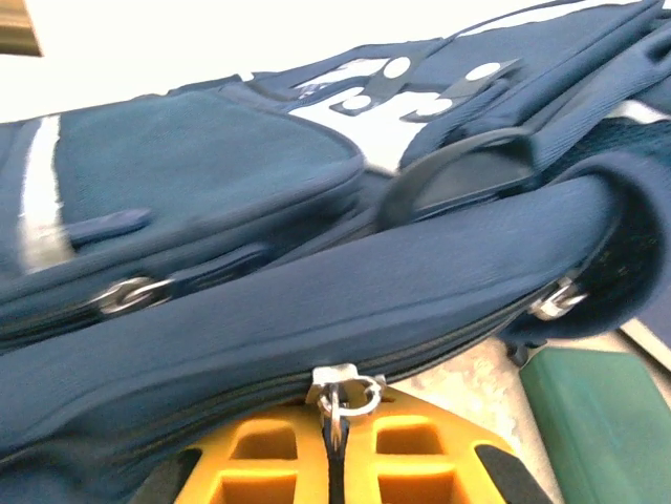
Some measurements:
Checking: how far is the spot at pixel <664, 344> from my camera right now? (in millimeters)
I'd estimate 283 millimeters.
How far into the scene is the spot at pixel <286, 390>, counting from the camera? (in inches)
Depth: 2.9 inches.
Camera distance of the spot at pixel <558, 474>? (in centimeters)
That's 21.3 centimeters.
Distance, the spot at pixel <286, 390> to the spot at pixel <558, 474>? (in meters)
I get 0.209 meters.
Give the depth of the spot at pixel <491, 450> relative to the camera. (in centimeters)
Roughly 6.2 centimeters.
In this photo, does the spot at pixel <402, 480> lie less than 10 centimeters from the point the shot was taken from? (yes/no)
Yes
